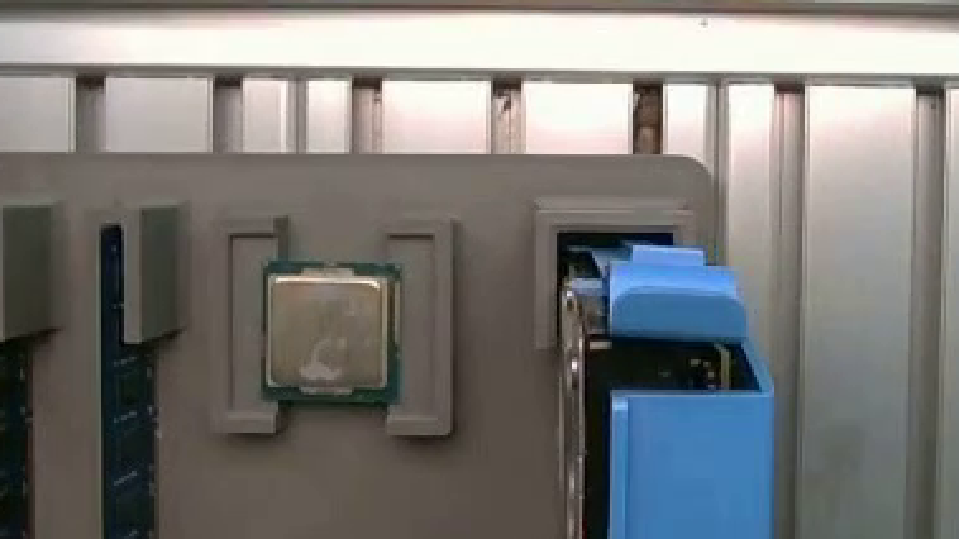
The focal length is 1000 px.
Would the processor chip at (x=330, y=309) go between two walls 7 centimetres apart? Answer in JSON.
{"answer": true}
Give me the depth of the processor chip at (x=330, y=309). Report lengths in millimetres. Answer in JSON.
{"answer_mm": 264}
